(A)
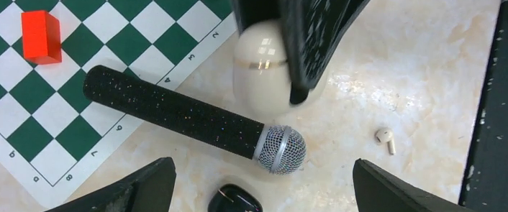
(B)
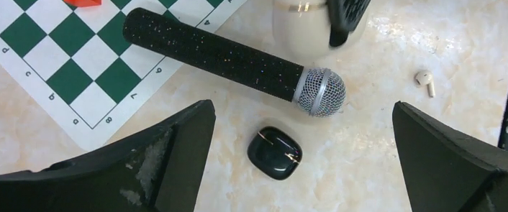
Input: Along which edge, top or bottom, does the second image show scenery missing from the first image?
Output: bottom
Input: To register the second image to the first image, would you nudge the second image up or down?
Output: down
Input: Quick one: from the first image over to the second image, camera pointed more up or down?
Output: down
